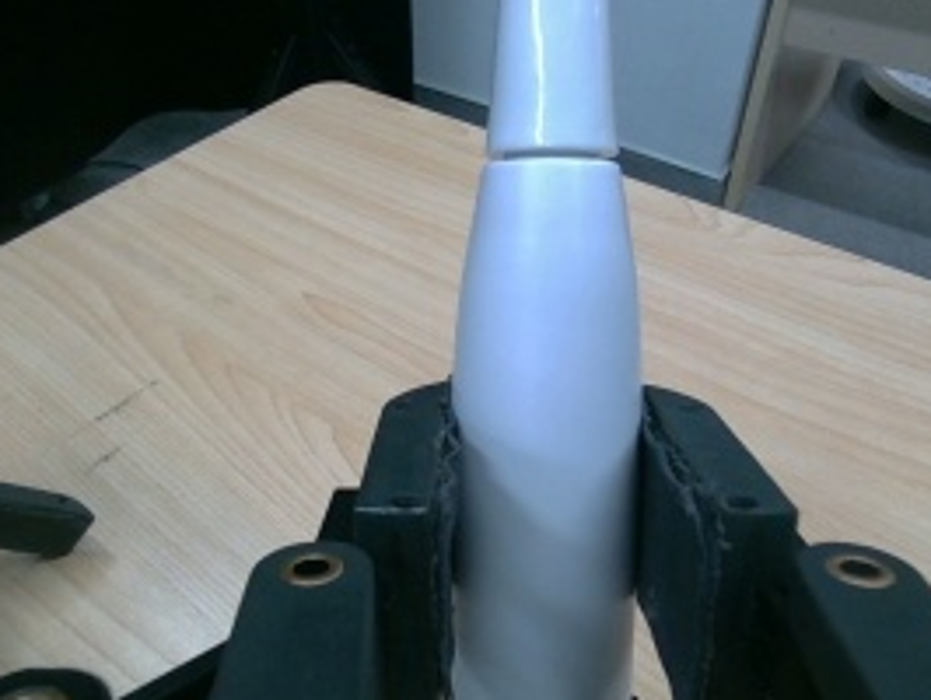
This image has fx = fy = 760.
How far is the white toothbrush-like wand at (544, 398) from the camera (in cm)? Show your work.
Physical size ≈ 2.3 cm
Edges: (453, 398), (642, 398)
Size in the image = 642 − 453 = 189 px
Depth = focal length × physical size ÷ size in the image = 760 × 2.3 ÷ 189 = 9.2 cm
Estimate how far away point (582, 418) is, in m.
0.088
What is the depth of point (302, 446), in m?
0.300
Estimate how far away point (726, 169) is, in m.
1.370
